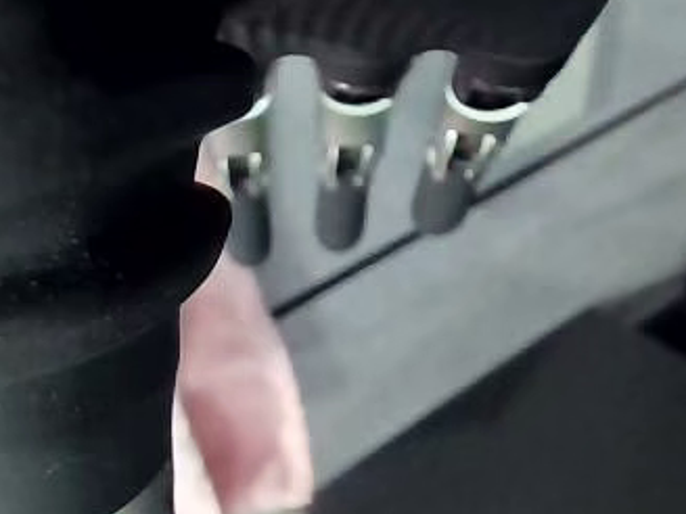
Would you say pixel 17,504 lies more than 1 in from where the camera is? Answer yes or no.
Yes.
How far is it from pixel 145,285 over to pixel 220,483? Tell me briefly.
Roughly 12.2 in in a straight line.
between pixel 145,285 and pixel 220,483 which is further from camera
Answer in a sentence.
Pixel 220,483 is further away.
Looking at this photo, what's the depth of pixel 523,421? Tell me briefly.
Approximately 22.8 in.
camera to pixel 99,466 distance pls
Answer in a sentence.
It's roughly 2.3 in from the lens.
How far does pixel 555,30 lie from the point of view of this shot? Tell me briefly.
Maybe 3.5 in.
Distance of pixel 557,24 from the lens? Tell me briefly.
About 3.4 in.
